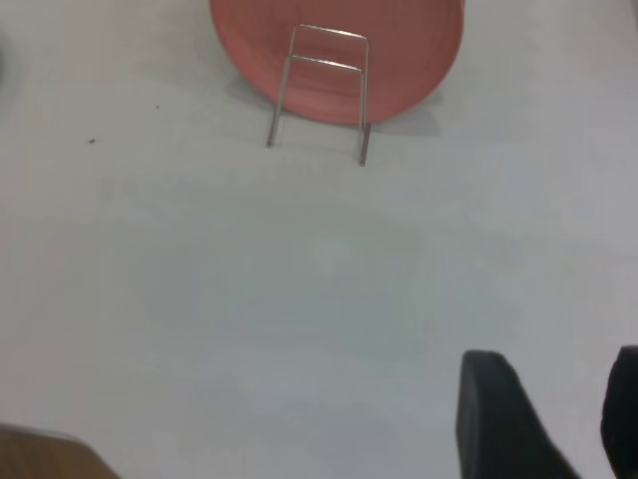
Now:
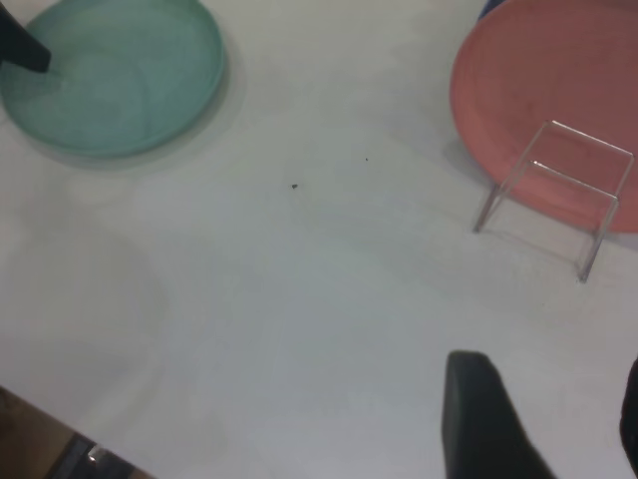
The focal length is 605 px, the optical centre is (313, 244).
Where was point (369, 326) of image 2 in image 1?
[193, 241]
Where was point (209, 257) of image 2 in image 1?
[18, 220]
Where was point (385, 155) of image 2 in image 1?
[173, 100]
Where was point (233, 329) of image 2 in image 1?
[59, 276]
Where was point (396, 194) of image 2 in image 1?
[191, 130]
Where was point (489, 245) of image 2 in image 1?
[282, 154]
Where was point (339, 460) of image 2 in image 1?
[191, 356]
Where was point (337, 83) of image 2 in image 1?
[112, 48]
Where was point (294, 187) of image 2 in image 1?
[91, 141]
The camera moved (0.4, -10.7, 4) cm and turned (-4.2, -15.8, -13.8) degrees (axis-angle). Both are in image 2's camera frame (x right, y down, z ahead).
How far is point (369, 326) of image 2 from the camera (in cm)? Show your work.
Same point in image 1: (193, 241)
Lens distortion: small
Without the rotation = (193, 241) rotated by (4.2, 15.8, 13.8) degrees = (369, 189)
Parallax in y = 189 - 326 = -137 px
Pixels from centre = 189 - 244 = -55 px
Depth = (focal length * move down - pixels from centre * move ahead) / parallax = (605 * (-10.7) - (-55) * 4) / (-137) = (-6473.5 - (-220)) / (-137) = -6253.5 / (-137) = 45.6 cm
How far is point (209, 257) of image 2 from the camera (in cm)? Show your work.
Same point in image 1: (18, 220)
Lens distortion: small
Without the rotation = (18, 220) rotated by (4.2, 15.8, 13.8) degrees = (219, 134)
Parallax in y = 134 - 257 = -123 px
Pixels from centre = 134 - 244 = -110 px
Depth = (focal length * move down - pixels from centre * move ahead) / parallax = (605 * (-10.7) - (-110) * 4) / (-123) = (-6473.5 - (-440)) / (-123) = -6033.5 / (-123) = 49.1 cm
